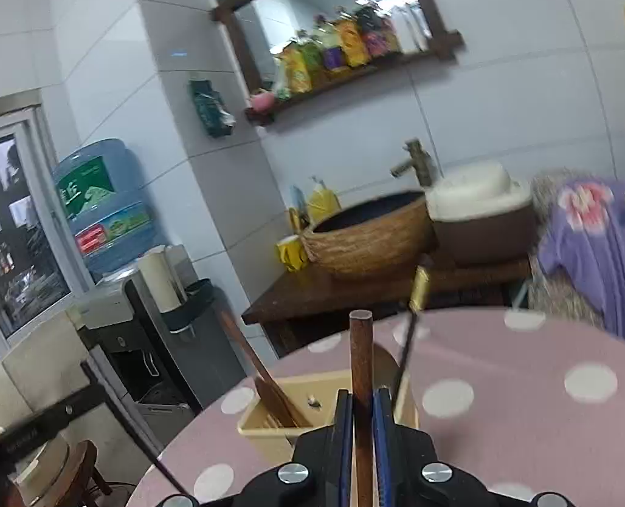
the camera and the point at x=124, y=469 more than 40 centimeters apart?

Yes

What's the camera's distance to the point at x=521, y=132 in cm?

100.1 centimeters

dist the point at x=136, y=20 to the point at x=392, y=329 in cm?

116.7 centimeters

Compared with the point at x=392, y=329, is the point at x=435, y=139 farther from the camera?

Yes

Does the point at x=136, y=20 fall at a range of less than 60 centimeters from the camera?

No

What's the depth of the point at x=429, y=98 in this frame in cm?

108.2 centimeters

